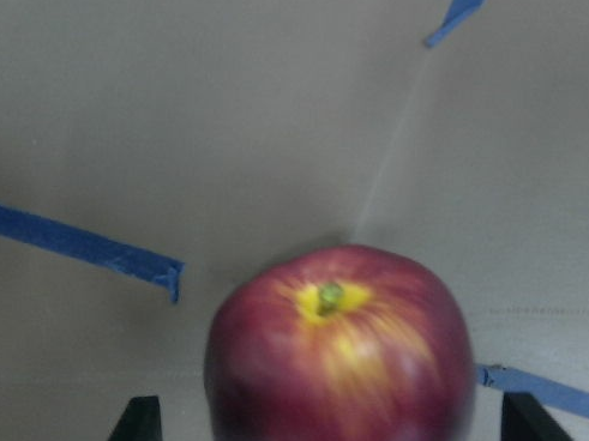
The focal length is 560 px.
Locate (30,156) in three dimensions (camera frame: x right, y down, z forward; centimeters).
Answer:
(-7.9, -1.9, 16.7)

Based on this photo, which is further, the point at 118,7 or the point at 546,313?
the point at 546,313

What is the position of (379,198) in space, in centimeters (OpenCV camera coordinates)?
(2.8, -0.7, 18.7)

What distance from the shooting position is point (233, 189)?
179 mm

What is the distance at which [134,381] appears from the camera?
0.639 feet

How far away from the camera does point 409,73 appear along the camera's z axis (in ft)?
0.575

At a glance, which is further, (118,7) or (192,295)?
(192,295)

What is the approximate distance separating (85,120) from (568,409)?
0.209 meters

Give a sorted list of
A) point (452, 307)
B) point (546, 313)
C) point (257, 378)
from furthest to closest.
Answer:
point (546, 313) → point (452, 307) → point (257, 378)

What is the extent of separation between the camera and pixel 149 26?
0.528 feet

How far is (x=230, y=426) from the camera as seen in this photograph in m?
0.163

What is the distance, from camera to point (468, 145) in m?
0.185

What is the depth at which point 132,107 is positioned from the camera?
167 mm

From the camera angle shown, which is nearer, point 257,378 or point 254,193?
point 257,378

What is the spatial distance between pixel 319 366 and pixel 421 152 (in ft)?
0.255

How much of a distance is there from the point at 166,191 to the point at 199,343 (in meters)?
0.055

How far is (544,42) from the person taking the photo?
17.8 centimetres

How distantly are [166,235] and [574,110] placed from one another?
0.462 ft

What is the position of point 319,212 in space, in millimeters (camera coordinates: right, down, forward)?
(8, -3, 185)

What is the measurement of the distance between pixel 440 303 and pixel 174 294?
8.6cm

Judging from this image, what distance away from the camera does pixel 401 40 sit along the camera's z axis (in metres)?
0.172

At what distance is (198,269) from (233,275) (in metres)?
0.012

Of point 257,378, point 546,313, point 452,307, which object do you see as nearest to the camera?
point 257,378
